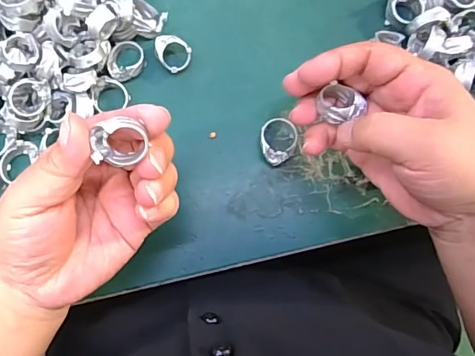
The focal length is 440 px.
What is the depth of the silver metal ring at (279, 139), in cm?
31.4
